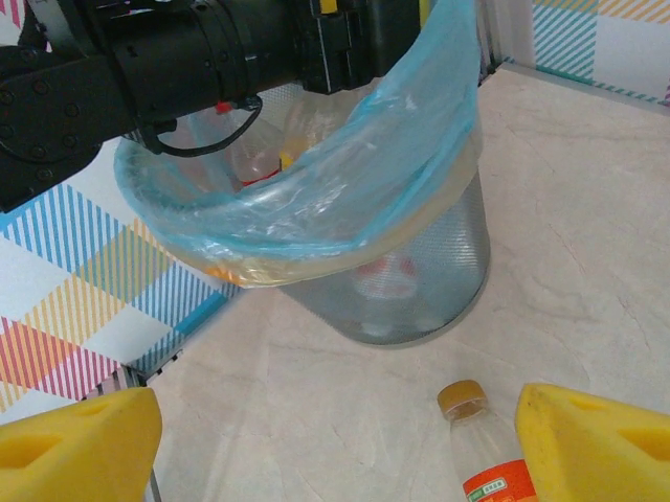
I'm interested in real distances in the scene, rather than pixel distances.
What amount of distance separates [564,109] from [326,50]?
16.21 inches

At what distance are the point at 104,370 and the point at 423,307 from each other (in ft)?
1.62

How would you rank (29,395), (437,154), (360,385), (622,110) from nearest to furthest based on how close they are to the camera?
1. (437,154)
2. (360,385)
3. (622,110)
4. (29,395)

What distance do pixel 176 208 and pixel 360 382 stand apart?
0.28 metres

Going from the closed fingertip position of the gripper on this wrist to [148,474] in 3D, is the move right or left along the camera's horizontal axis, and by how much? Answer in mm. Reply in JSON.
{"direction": "left", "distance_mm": 41}

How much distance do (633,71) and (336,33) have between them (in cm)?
43.6

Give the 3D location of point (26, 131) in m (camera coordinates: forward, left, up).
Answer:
(0.172, 0.128, 0.051)

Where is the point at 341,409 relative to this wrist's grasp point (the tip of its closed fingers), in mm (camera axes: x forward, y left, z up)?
(336, -11, -129)

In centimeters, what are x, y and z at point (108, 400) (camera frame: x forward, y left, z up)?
(8.2, 4.5, -3.0)

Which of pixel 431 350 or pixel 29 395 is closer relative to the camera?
pixel 431 350

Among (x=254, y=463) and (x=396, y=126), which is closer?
(x=396, y=126)

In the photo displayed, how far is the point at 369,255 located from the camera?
253mm

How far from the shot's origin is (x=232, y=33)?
0.22 m

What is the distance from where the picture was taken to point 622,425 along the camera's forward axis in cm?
7.0

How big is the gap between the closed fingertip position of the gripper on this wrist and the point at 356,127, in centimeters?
13.8

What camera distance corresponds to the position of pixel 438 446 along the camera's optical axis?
14.59 inches

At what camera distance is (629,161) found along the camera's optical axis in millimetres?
434

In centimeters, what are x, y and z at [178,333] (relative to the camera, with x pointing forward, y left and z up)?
(63.7, 23.5, -12.5)

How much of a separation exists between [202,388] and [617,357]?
452 mm

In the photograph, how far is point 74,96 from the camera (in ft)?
0.59

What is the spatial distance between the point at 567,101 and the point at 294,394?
1.602ft

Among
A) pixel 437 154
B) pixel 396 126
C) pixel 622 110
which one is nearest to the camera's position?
pixel 396 126

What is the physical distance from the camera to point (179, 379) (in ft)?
1.80

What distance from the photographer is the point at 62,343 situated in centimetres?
54.2

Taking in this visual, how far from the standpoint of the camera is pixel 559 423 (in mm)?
77

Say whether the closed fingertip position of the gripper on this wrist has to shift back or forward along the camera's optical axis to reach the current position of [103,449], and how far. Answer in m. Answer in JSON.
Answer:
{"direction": "back", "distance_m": 0.021}

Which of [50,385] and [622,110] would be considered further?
[50,385]
